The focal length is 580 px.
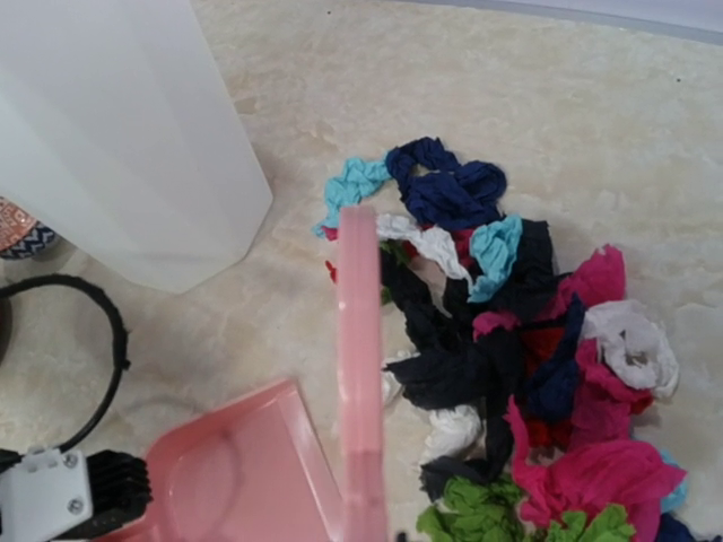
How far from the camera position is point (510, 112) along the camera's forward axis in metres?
0.475

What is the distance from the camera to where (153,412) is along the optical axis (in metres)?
0.427

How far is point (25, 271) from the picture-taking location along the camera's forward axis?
0.565 m

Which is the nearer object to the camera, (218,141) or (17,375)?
(218,141)

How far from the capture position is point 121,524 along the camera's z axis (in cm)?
26.4

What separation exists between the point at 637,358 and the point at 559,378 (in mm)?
58

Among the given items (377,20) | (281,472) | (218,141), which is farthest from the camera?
(377,20)

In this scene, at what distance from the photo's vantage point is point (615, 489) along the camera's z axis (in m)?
0.260

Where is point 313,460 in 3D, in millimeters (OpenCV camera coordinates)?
(-28, 125, 369)

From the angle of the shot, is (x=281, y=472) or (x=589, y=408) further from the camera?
(x=281, y=472)

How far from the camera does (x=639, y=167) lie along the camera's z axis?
16.08 inches

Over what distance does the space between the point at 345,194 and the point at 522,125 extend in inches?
6.27

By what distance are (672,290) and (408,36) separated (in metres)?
0.370

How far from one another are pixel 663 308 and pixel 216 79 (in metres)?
0.345

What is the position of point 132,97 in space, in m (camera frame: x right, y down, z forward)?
(-0.132, -0.103, 0.321)

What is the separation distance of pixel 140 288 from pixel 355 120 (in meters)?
0.249

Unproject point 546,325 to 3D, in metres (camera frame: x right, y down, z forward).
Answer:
(0.119, 0.034, 0.350)

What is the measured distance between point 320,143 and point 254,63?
0.585 feet

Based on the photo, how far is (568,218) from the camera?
405 millimetres

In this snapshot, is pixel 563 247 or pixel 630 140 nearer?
pixel 563 247

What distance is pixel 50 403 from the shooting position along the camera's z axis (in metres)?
0.462

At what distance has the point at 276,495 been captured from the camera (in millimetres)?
364

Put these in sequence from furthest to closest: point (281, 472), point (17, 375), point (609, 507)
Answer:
point (17, 375)
point (281, 472)
point (609, 507)
